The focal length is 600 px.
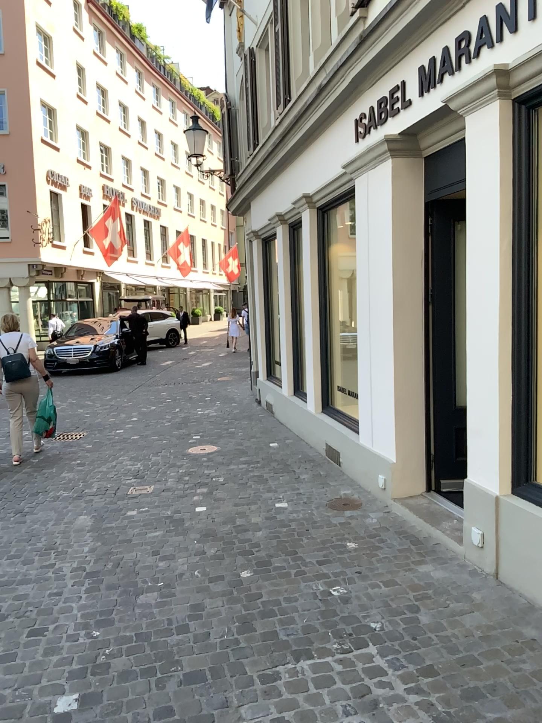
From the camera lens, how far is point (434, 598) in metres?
3.09

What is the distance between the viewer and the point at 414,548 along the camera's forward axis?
146 inches

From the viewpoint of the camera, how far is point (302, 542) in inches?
154

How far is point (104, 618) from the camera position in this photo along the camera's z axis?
3.11 m

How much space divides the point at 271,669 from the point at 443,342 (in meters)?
2.74

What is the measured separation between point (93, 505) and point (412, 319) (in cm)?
294

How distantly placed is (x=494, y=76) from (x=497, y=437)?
6.09ft

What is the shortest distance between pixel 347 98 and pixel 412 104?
3.79 feet

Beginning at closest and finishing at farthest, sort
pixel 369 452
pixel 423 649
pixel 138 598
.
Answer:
pixel 423 649, pixel 138 598, pixel 369 452

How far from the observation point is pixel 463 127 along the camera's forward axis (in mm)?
3455

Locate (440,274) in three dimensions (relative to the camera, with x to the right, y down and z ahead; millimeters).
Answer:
(1251, -635, 4477)

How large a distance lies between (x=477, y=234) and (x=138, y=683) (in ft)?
8.96

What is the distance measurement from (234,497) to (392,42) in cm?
350

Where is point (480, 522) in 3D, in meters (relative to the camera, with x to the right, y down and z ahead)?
(1.17, 0.92, 3.40)

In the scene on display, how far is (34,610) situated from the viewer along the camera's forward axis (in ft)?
10.6

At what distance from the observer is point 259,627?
2916mm

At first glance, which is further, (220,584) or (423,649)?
(220,584)

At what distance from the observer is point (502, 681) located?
2.42 m

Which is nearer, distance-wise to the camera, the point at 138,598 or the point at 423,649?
the point at 423,649

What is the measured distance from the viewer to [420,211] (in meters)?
4.33

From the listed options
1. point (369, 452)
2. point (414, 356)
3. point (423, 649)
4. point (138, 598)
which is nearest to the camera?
point (423, 649)

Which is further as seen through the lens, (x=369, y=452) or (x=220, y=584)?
(x=369, y=452)

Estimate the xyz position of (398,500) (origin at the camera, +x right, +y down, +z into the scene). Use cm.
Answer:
(93, 104, 447)
